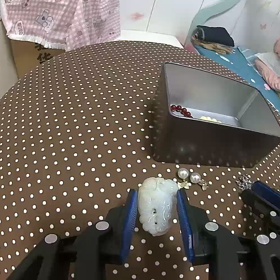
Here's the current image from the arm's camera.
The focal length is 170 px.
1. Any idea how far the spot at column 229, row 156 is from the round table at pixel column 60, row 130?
0.199 metres.
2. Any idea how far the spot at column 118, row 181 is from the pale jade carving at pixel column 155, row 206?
0.060 metres.
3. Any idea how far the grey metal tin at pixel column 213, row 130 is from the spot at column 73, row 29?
0.774 metres.
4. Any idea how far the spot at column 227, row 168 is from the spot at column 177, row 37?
1.604 metres.
